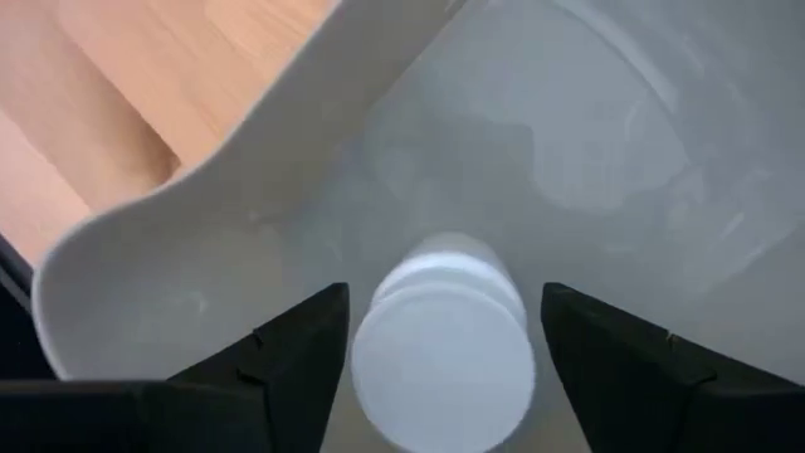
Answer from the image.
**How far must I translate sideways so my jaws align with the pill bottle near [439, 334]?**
Something like 0.4 centimetres to the left.

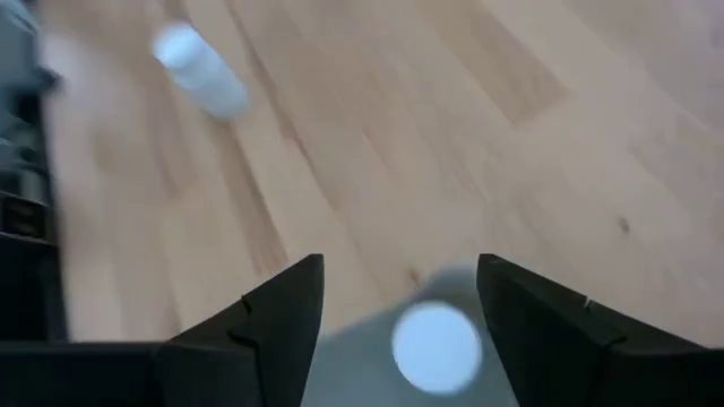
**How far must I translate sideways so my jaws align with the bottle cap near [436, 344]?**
Something like 2.0 centimetres to the right.

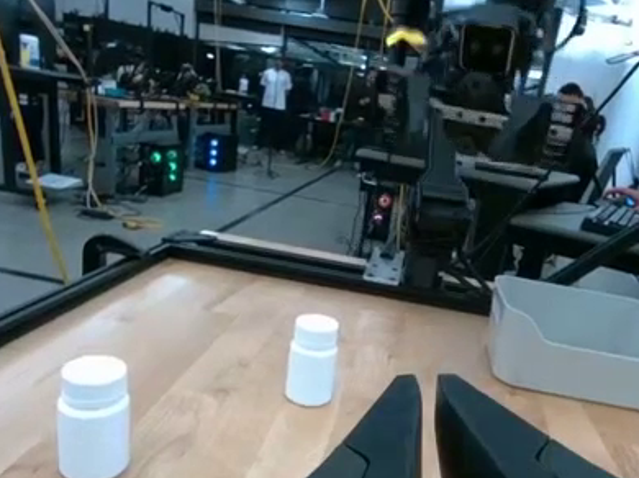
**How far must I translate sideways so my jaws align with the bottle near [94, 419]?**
Something like 17.6 centimetres to the left.

